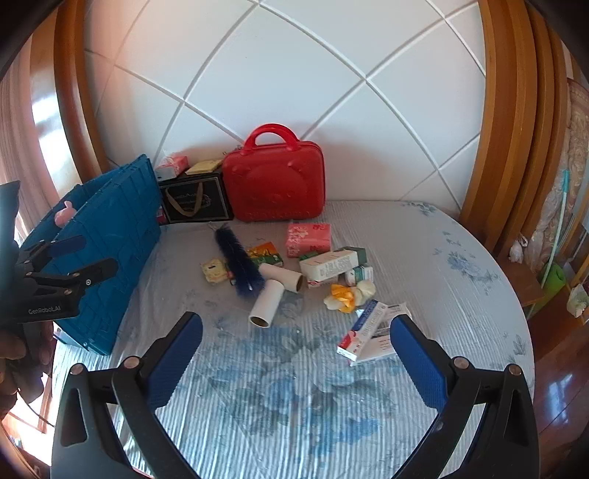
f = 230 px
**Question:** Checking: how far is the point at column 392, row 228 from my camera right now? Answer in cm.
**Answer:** 66.9 cm

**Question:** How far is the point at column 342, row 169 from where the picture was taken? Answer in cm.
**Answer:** 74.7 cm

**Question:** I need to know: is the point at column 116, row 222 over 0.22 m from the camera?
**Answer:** yep

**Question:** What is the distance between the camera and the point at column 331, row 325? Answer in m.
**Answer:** 0.450 m

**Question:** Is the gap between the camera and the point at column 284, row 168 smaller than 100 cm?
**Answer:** yep

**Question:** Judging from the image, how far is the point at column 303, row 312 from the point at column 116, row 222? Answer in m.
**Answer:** 0.515 m

